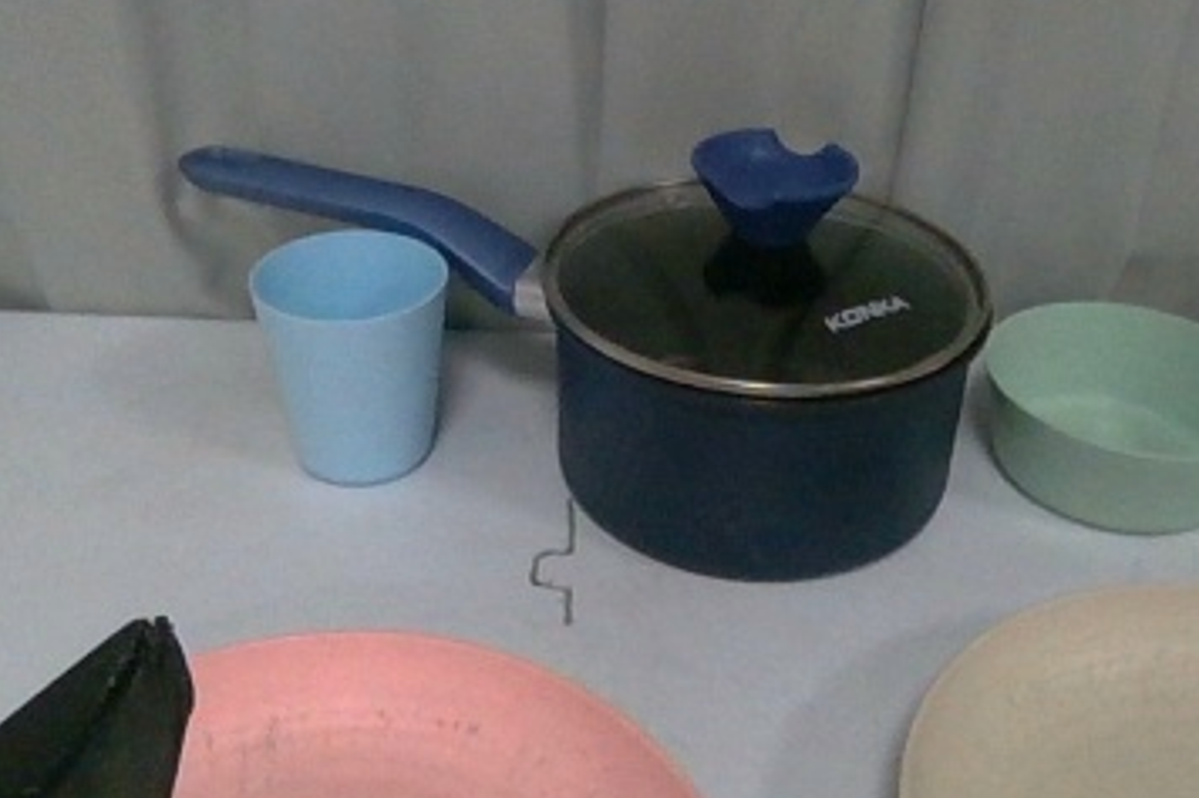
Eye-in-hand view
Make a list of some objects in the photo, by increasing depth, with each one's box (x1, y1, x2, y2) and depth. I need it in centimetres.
light blue cup: [249, 229, 448, 485]; 49.2 cm
dark blue saucepan: [179, 131, 990, 579]; 57.5 cm

